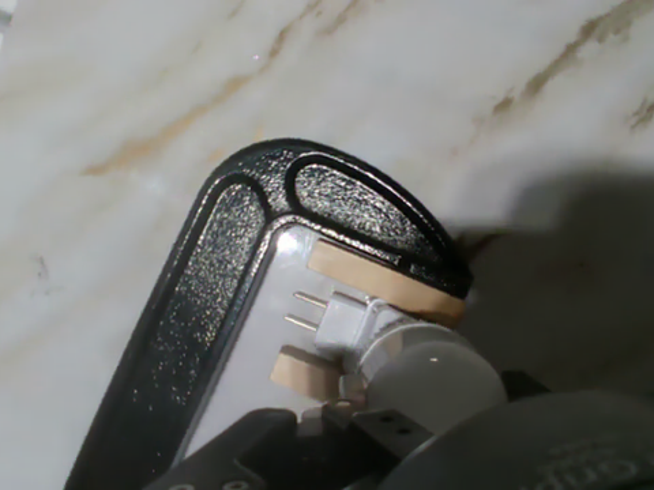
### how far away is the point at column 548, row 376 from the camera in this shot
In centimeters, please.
31.3 cm.

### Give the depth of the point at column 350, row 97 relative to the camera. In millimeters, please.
314 mm.

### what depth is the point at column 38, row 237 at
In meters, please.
0.316 m.

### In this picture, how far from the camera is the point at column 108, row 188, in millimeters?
315 mm.

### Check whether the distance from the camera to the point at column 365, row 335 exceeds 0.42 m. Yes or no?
No.

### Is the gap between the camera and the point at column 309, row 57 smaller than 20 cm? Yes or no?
No.

